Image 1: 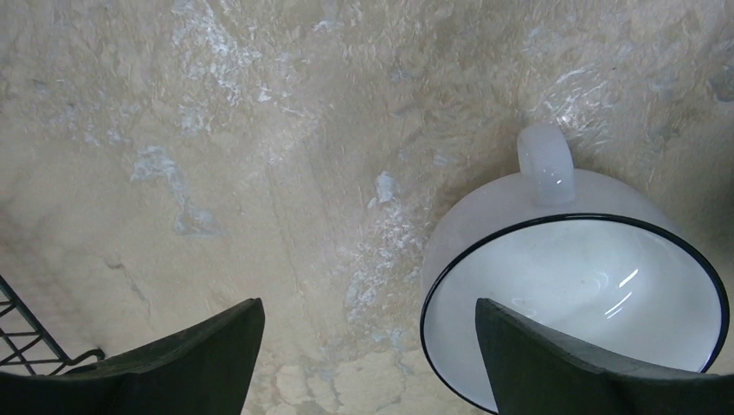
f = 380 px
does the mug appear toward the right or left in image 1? Right.
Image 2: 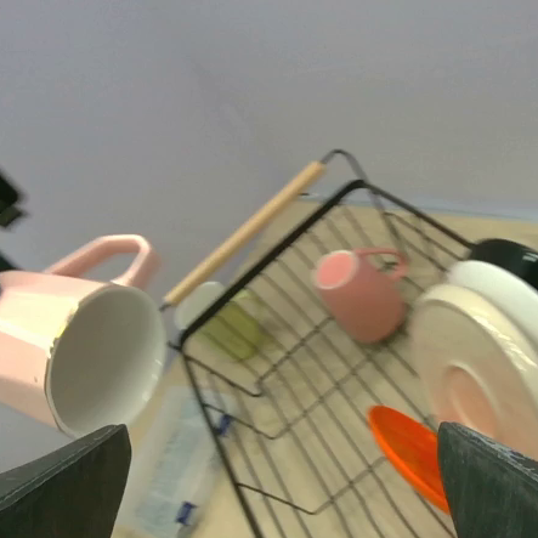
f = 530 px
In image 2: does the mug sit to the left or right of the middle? Left.
